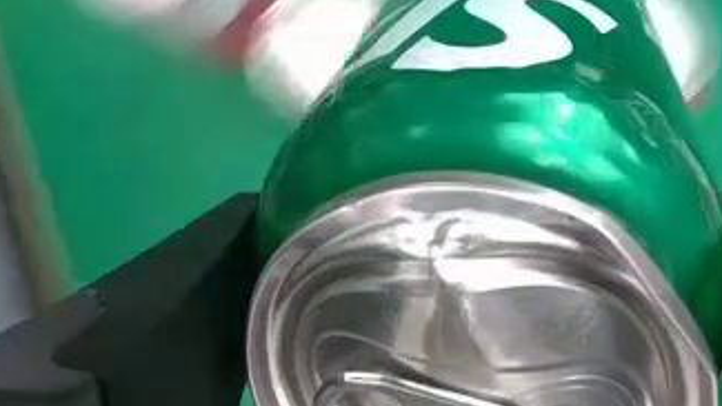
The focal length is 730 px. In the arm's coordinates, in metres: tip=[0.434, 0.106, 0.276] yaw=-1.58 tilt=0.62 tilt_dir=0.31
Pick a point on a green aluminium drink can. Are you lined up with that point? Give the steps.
Green aluminium drink can: pixel (487, 194)
Where the gripper would land if it went straight down: (497, 233)
Offset right in the image ≈ 0.004 m
Offset up in the image ≈ 0.001 m
Image right, in the arm's axes = (cos(yaw), sin(yaw)) = (cos(-1.58), sin(-1.58)) = (-0.009, -1.000)
Image up, in the arm's axes = (-sin(yaw), cos(yaw)) = (1.000, -0.009)
Move = offset right · image right + offset up · image up = 0.004 · (-0.009, -1.000) + 0.001 · (1.000, -0.009) = (0.001, -0.004) m
New position = tip + move = (0.434, 0.106) + (0.001, -0.004) = (0.435, 0.102) m
Distance to move = √(0.001² + (-0.004)²) = 0.004 m
Lined up (within 0.02 m)? 0.004 < 0.02, so yes
